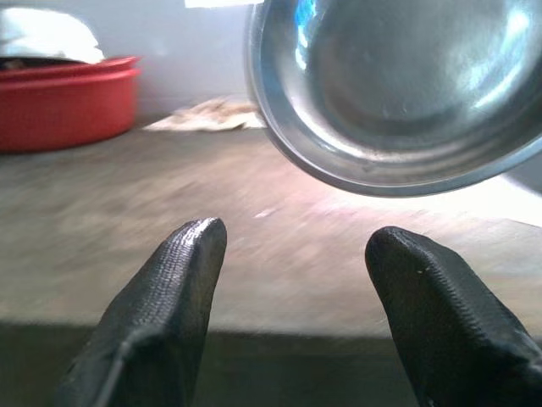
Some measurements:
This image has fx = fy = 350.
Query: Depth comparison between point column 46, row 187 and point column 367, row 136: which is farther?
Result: Point column 46, row 187
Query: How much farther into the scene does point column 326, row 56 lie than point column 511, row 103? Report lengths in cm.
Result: About 4.0 cm
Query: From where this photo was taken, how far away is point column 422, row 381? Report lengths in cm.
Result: About 7.1 cm
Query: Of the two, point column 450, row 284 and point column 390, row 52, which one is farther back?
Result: Point column 390, row 52
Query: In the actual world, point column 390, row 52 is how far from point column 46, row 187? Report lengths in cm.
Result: About 38.2 cm
